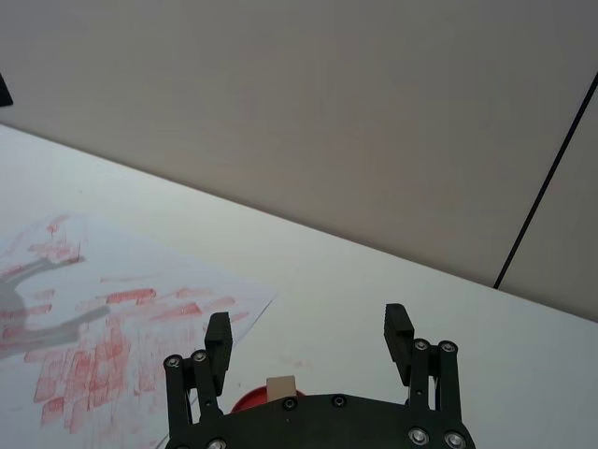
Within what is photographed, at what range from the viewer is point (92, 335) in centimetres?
28.9

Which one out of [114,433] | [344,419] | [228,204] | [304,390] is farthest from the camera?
[228,204]

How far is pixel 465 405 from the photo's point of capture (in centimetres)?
27.0

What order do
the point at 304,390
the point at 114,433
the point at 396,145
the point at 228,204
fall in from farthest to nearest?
the point at 228,204, the point at 396,145, the point at 304,390, the point at 114,433

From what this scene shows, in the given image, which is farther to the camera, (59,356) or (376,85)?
(376,85)

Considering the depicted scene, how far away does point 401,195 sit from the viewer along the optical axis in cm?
42.0

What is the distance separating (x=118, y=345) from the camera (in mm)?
284

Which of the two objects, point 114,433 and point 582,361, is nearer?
point 114,433

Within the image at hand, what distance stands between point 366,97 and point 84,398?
0.363 metres

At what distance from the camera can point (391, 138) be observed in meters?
0.398

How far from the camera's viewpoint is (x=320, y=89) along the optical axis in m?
0.405

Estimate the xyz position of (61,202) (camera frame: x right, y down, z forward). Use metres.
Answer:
(-0.294, -0.027, 0.446)

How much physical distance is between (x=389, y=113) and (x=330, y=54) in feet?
0.289

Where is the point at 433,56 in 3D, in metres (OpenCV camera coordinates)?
(0.128, -0.163, 0.353)

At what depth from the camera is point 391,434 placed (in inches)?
3.86

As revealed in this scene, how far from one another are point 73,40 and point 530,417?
66.9 cm

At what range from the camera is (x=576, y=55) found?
0.314 metres

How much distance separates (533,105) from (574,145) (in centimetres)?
5.4

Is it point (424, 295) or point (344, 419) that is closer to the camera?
point (344, 419)

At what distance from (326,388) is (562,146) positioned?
1.020 feet

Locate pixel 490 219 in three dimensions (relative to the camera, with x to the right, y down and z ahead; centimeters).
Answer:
(20.5, -0.6, 39.5)

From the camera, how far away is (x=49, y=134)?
1.959 feet

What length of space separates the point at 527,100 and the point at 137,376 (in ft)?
1.334
